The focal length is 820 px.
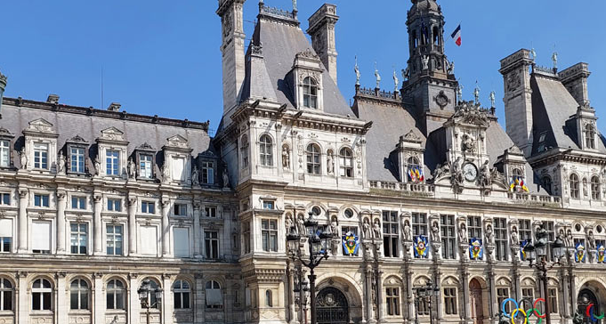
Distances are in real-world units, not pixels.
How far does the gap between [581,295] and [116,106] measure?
4208 centimetres

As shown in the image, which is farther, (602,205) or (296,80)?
(602,205)

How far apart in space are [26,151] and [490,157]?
125ft

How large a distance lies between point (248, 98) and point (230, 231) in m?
9.41

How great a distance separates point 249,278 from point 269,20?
20.7 metres

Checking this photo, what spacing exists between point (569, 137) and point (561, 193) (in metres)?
6.50

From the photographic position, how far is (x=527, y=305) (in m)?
65.6

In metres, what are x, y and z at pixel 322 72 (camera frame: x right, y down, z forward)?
(1.46, -6.67, 61.34)

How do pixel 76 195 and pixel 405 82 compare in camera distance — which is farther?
pixel 405 82

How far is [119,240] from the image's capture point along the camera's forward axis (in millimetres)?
54000

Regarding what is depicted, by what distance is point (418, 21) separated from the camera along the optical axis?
74.3 m

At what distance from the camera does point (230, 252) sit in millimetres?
57352

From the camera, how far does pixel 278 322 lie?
54144mm

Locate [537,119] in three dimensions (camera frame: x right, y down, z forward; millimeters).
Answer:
(21591, -3903, 75951)

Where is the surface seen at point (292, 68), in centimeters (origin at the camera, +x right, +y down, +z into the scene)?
(-78, -682, 6031)

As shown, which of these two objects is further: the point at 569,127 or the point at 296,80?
the point at 569,127

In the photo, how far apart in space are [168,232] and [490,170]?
2735 centimetres

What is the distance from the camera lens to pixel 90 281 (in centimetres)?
5218

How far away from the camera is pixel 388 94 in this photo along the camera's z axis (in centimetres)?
7013

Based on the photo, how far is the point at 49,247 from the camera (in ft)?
169

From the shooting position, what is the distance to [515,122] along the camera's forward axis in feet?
255
